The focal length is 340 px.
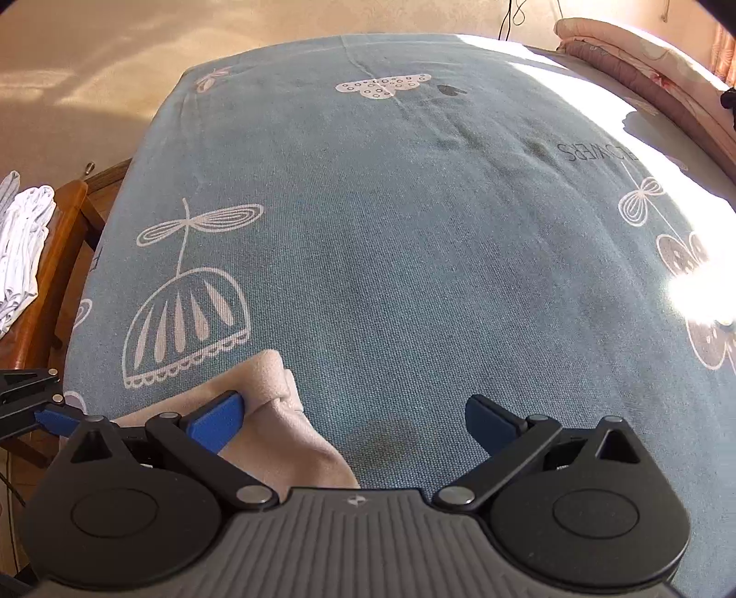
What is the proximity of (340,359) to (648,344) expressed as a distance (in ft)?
0.692

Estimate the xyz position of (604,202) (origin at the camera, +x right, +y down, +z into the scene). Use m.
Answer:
(0.226, -0.105, 0.241)

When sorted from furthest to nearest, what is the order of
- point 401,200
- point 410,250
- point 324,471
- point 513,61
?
point 513,61, point 401,200, point 410,250, point 324,471

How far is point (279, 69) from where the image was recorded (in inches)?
16.86

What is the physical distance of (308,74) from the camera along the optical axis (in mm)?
406

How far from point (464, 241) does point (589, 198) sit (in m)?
0.148

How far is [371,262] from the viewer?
216 mm

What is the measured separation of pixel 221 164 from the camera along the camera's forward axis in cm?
29.5

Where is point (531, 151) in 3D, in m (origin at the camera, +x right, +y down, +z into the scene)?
(0.174, -0.165, 0.280)

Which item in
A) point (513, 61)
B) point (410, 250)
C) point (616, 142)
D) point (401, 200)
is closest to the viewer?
point (410, 250)

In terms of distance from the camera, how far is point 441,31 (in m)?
0.942

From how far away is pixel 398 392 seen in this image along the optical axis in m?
0.174

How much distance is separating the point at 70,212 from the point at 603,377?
654 millimetres

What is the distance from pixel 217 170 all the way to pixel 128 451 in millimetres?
296

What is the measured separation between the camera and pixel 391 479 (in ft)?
0.493

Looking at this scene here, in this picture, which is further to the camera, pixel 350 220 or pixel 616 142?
pixel 616 142

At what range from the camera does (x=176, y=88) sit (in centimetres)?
46.4

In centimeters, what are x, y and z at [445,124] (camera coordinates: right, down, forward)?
(9.2, -20.0, 30.7)

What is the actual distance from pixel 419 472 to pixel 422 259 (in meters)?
0.129

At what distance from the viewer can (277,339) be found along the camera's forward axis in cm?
19.4

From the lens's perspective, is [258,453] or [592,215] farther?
[592,215]

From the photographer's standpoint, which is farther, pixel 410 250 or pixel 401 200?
pixel 401 200

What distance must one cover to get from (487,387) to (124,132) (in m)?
1.497
